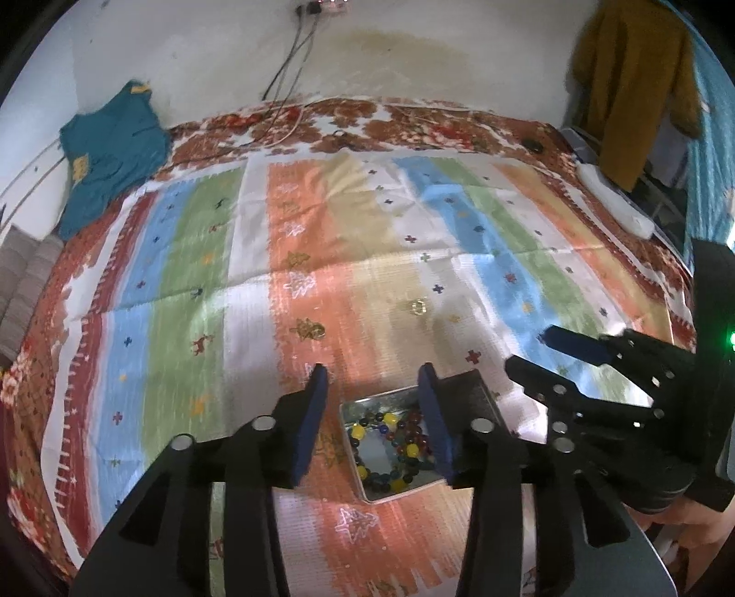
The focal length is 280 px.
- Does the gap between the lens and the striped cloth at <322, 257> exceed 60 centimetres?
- no
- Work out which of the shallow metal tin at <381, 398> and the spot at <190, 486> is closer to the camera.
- The spot at <190, 486>, by the look of it.
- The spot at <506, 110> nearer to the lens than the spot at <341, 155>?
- no
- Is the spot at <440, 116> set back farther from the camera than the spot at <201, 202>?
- yes
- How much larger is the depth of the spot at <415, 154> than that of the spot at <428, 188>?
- Estimated 12 centimetres.
